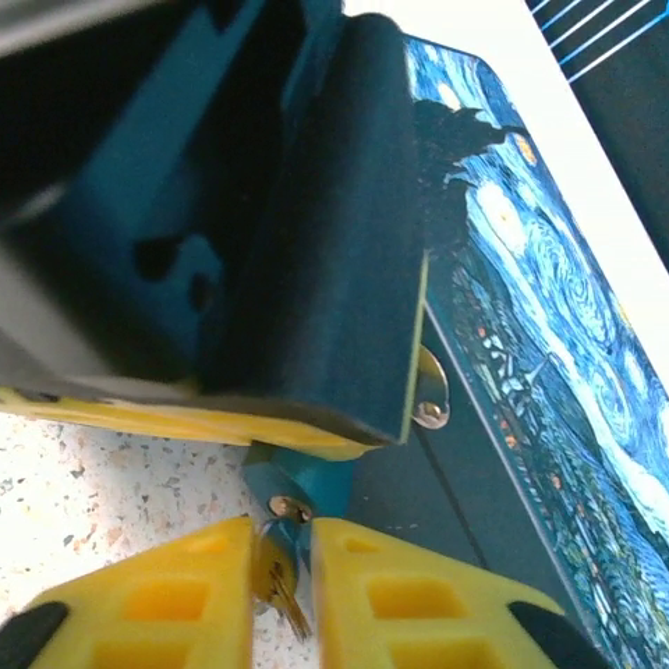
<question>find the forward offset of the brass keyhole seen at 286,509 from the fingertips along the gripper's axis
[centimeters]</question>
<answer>0.7 centimetres</answer>
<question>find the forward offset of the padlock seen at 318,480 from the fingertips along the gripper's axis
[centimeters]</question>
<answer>0.7 centimetres</answer>
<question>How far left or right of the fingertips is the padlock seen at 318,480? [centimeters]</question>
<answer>0.6 centimetres to the right</answer>
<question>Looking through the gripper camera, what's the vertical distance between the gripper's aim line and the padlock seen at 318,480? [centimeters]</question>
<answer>0.7 centimetres up</answer>
